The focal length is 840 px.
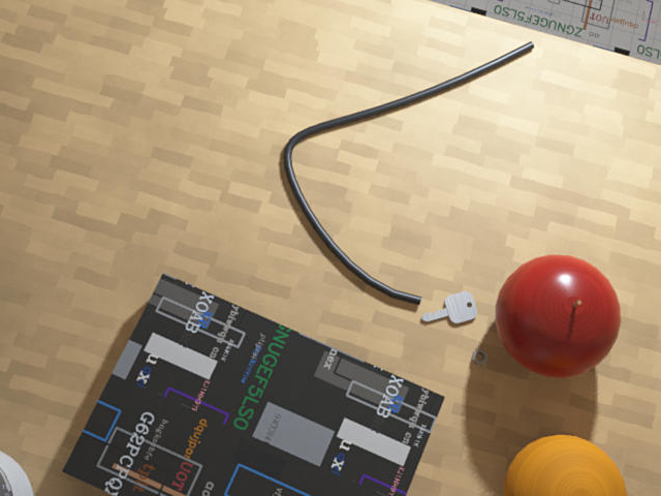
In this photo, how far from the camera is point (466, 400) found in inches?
23.25

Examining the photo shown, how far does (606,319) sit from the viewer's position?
1.757 ft

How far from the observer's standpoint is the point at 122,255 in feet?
1.999

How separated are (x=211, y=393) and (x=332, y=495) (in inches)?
4.08

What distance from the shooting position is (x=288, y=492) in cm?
54.5

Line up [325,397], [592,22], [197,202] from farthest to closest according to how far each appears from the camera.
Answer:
1. [592,22]
2. [197,202]
3. [325,397]

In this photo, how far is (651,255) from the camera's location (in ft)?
2.038

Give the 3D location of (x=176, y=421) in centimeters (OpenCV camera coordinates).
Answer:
(-10.1, 11.3, 55.4)

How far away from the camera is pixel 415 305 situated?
60.7 cm

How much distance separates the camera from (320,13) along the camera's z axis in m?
0.663

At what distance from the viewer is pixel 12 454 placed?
0.573 metres

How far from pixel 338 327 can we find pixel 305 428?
81 millimetres

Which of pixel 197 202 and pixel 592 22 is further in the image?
pixel 592 22

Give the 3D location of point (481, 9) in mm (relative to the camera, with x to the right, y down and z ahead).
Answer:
(267, -420, 1477)

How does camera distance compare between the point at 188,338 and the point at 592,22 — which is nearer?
the point at 188,338

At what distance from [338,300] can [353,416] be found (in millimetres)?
89

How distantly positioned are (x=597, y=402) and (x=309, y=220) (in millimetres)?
244
